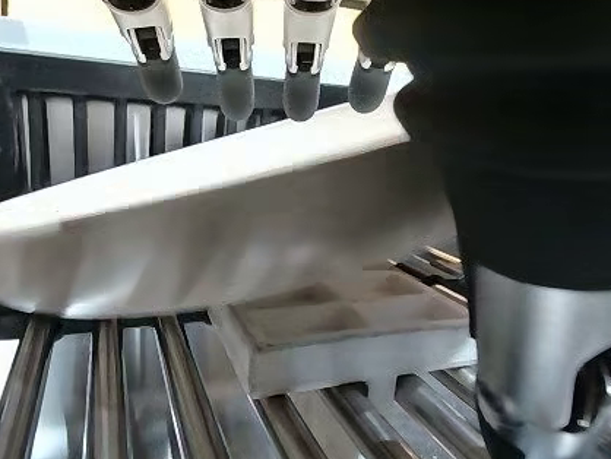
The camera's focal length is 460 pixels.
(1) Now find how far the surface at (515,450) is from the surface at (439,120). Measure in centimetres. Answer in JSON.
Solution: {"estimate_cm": 6.1}
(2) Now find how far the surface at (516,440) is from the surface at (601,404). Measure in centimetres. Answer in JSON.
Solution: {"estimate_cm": 1.5}
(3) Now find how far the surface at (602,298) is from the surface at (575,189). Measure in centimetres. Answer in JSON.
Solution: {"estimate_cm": 1.8}
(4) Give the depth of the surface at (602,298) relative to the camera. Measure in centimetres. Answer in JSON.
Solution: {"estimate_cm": 6.8}
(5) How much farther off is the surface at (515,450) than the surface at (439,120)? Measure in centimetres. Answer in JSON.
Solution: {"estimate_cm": 2.2}
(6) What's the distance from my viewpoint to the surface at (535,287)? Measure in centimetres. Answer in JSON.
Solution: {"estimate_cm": 7.0}
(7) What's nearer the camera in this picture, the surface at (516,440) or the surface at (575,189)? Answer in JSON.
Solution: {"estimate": "surface at (575,189)"}
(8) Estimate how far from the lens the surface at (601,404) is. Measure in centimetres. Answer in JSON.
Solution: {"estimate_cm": 8.0}
